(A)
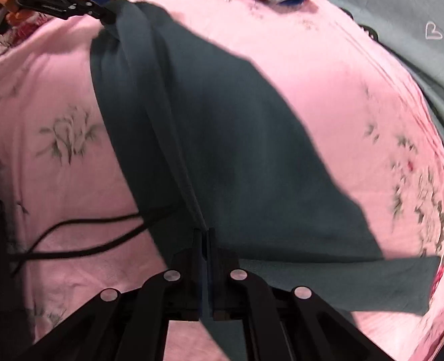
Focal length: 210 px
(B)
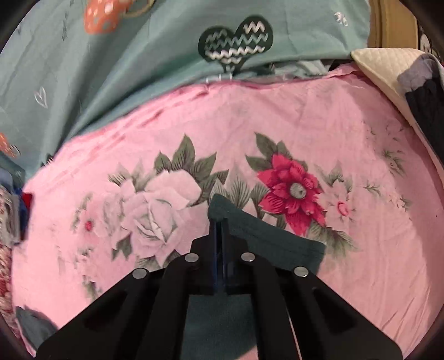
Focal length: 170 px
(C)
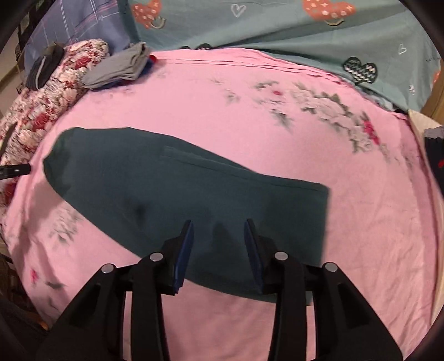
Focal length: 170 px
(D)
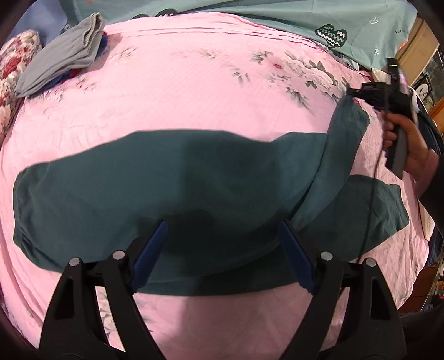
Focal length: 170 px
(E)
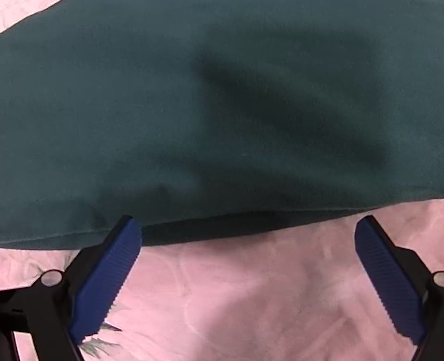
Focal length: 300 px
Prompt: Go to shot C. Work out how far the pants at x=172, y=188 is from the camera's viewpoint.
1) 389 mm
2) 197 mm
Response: 2

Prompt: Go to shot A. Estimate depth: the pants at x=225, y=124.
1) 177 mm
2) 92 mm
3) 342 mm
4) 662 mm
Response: 1

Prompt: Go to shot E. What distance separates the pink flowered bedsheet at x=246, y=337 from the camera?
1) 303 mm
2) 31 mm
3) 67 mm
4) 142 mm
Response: 4

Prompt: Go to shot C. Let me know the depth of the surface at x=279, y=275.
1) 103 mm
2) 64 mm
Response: 2

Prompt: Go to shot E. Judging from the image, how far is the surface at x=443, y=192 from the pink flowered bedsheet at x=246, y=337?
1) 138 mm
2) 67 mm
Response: 1

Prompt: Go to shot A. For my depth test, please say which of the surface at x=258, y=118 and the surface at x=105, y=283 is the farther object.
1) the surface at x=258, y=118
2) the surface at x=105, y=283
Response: 1

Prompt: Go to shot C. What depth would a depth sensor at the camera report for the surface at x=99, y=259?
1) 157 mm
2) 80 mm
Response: 1

